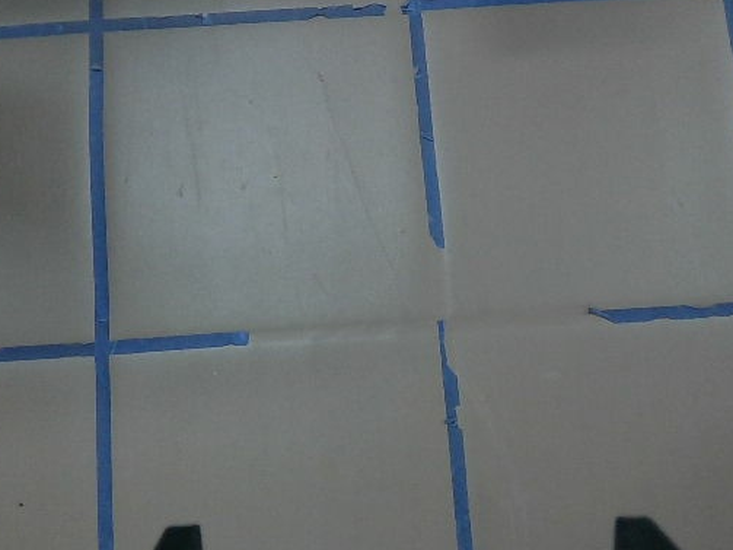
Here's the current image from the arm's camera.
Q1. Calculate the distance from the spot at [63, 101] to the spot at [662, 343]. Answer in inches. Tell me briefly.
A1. Approximately 18.3 inches.

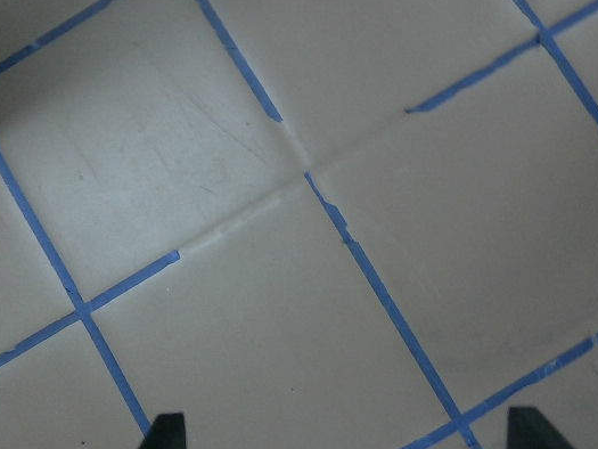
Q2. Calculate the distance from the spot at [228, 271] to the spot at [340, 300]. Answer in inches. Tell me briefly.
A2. Approximately 4.0 inches.

